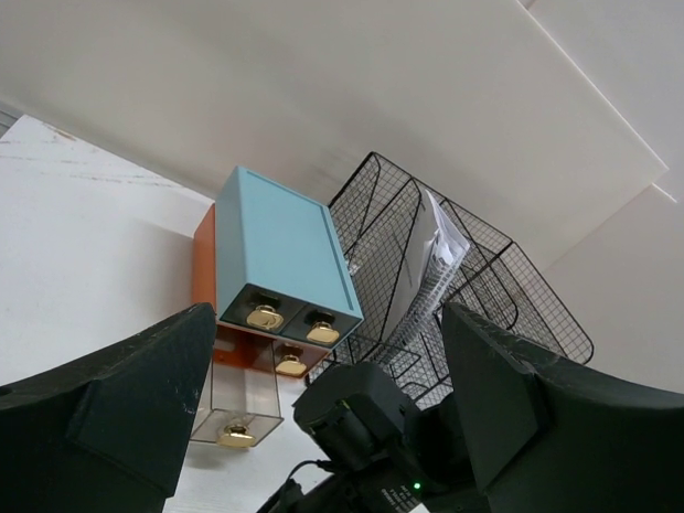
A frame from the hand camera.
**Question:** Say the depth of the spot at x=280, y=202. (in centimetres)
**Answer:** 60.8

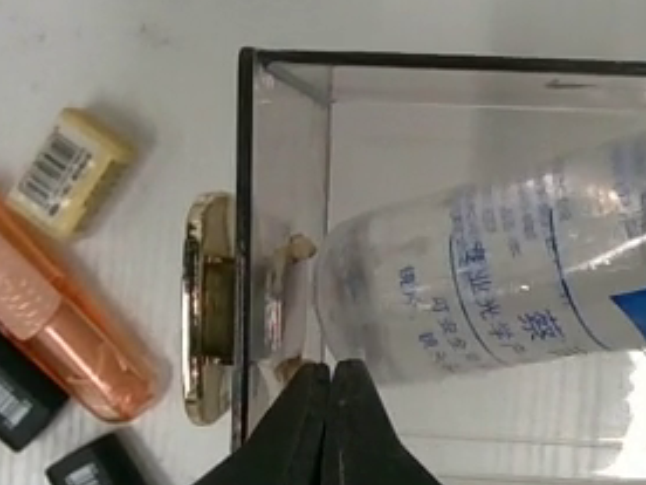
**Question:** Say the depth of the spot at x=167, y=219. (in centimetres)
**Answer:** 27.0

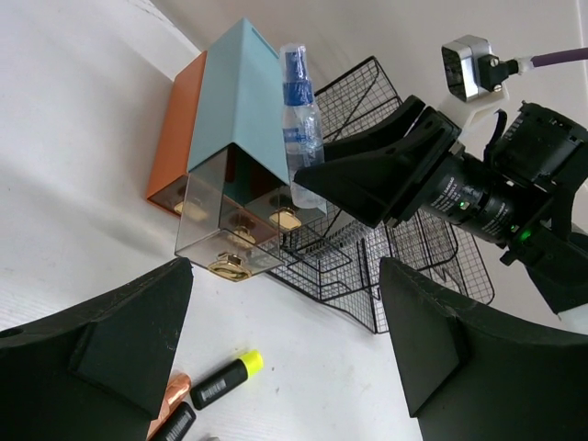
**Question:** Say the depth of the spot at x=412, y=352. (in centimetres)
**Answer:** 10.8

